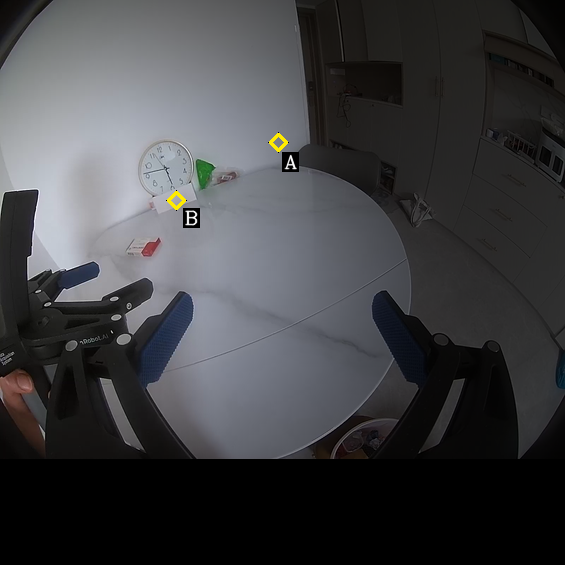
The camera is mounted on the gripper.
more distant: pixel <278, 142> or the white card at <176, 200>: pixel <278, 142>
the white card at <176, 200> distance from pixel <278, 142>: 572 millimetres
